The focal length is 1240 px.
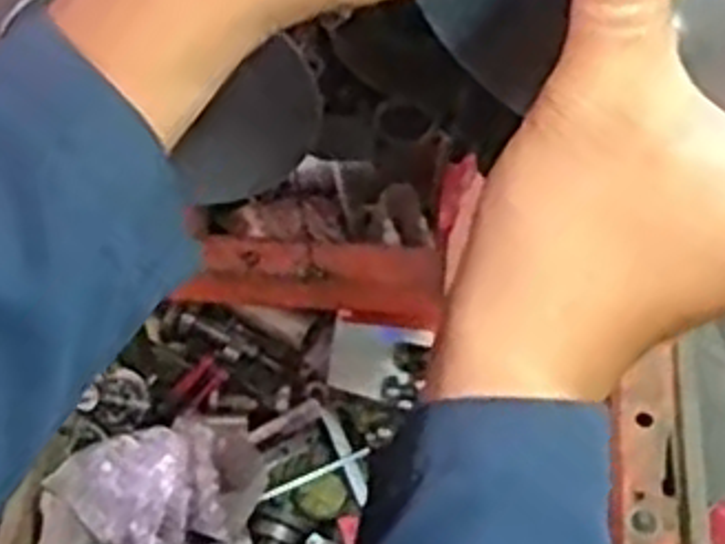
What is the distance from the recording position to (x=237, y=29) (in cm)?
33.9

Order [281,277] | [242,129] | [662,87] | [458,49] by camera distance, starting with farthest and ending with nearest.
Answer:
[281,277] > [242,129] > [458,49] > [662,87]

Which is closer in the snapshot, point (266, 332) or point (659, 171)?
point (659, 171)

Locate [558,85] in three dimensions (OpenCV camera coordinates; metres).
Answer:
(0.049, -0.047, 0.322)

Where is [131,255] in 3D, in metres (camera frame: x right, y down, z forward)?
(-0.069, -0.005, 0.366)

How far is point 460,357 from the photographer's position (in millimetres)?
336

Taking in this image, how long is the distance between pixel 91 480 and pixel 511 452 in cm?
68.0

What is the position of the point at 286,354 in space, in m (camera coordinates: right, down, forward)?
(-0.065, 0.070, 1.045)

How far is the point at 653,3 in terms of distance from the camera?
0.310m

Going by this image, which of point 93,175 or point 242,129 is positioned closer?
point 93,175

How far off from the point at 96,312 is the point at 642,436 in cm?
54.7

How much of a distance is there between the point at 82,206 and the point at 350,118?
0.349 meters

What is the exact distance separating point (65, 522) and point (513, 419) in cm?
68.3

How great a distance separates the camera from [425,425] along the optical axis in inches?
13.41

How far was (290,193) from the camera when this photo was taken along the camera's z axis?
3.437 ft

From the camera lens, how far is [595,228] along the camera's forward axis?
1.054 ft

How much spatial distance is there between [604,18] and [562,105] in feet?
0.078

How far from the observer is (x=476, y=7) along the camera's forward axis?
37.8 centimetres

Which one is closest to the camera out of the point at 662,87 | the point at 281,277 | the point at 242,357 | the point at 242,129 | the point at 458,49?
the point at 662,87

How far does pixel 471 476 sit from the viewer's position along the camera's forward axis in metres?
0.327

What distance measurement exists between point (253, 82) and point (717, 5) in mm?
276

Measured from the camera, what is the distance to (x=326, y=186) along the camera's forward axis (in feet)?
3.410

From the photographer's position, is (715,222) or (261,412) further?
(261,412)
